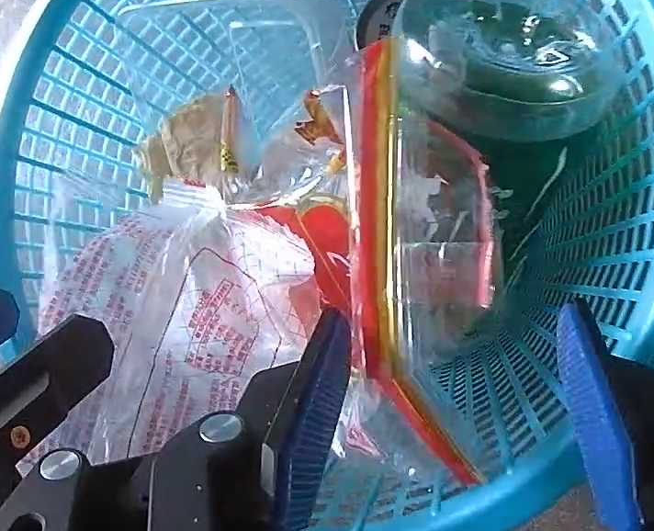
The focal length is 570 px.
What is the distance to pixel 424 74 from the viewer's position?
13.9 cm

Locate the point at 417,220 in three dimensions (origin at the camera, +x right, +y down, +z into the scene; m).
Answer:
(0.022, -0.011, 0.134)

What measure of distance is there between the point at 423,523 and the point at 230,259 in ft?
0.302

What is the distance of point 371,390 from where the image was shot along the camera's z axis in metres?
0.134

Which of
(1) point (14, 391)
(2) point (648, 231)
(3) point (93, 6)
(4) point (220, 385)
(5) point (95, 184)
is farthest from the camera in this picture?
(5) point (95, 184)

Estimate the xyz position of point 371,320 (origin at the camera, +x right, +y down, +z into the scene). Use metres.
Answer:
(0.010, 0.013, 0.130)

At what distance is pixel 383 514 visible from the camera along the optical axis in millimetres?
145

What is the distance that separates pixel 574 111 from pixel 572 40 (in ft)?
0.085

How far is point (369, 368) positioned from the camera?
0.133 metres

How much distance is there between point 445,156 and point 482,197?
1.5 centimetres

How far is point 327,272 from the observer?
0.499 feet

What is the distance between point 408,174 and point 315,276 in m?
0.040

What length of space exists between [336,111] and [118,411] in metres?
0.106

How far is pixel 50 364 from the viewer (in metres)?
0.126

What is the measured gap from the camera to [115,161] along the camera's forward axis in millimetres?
242

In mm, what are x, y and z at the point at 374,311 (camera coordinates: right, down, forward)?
(11, 11, 130)

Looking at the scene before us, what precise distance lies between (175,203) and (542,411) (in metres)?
0.128

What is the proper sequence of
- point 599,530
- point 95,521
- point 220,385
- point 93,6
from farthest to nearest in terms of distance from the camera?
point 599,530
point 93,6
point 220,385
point 95,521

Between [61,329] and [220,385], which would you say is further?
[220,385]

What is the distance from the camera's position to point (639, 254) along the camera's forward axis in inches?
5.45

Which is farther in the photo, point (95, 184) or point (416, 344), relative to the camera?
point (95, 184)

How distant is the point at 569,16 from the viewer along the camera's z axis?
152 mm

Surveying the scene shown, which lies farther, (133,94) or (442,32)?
(133,94)
